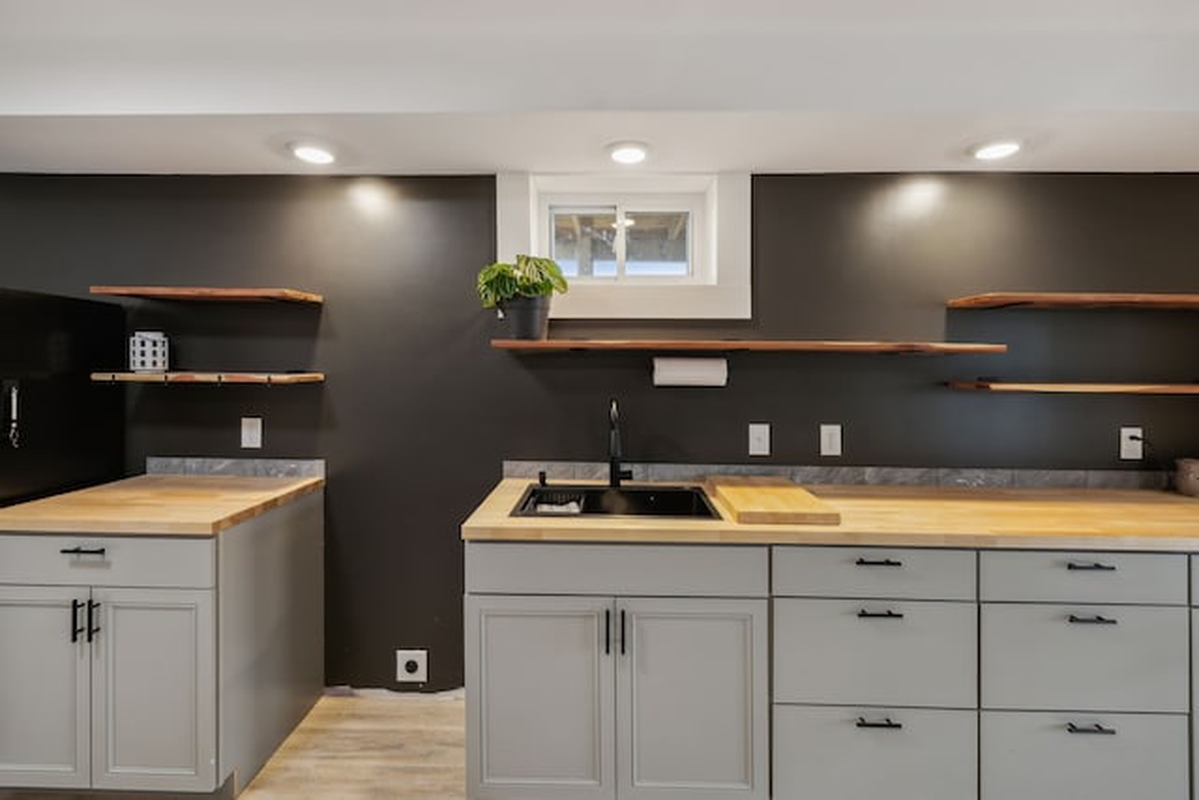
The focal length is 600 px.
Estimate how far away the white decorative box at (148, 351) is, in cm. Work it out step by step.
Endpoints: (148, 331), (148, 372)
Real span: about 15.0 cm
Apparent span = 372 - 331 = 41 px
Distance = focal length * real span / apparent span = 600 * 15.0 / 41 = 219.5 cm
